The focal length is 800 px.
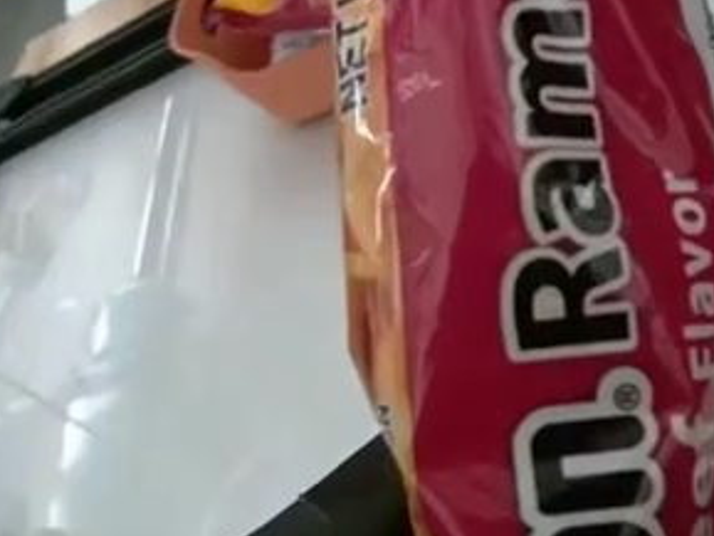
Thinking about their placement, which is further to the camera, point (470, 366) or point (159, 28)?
point (159, 28)

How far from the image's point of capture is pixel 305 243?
17.50 inches

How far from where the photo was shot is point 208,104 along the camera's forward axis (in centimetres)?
58.5

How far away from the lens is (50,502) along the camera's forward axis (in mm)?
448

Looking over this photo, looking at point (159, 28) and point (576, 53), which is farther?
point (159, 28)

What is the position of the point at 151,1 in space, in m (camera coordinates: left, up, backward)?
(0.163, 0.218, -0.705)

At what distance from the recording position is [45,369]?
1.695 feet

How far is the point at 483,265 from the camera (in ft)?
0.206

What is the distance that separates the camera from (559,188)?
63 millimetres

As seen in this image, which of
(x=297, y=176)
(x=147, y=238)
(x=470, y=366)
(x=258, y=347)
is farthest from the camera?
(x=147, y=238)

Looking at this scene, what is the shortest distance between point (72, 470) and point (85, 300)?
123mm

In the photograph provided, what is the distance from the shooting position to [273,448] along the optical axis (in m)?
0.377

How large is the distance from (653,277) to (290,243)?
39.5cm

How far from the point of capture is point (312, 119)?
503 millimetres

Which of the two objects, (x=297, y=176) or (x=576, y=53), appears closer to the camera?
(x=576, y=53)

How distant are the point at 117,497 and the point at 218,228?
0.163m

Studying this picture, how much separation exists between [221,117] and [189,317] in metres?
0.161

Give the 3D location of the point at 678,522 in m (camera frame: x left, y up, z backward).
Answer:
(-0.025, -0.020, -0.058)

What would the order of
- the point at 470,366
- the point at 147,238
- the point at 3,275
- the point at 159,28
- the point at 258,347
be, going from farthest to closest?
the point at 159,28 > the point at 3,275 > the point at 147,238 > the point at 258,347 > the point at 470,366

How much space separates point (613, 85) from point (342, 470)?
4.6cm

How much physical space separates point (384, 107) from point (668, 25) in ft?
0.085

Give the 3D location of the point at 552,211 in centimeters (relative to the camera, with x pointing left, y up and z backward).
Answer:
(-1.6, 0.5, -6.2)

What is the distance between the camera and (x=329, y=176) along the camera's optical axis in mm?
465
